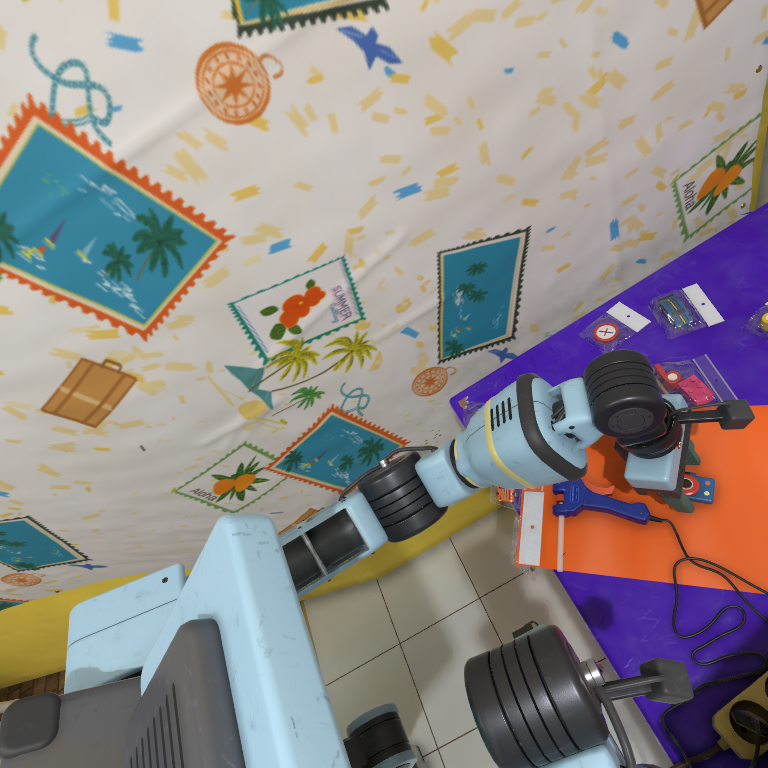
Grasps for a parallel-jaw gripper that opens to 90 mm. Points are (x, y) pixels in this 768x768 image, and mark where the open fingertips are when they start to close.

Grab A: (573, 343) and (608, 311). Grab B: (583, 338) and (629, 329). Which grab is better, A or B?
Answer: B

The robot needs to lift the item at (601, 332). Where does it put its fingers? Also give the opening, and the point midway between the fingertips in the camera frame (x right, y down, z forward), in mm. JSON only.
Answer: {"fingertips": [[586, 337], [626, 330]], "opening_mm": 60, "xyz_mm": [363, -81, 837]}

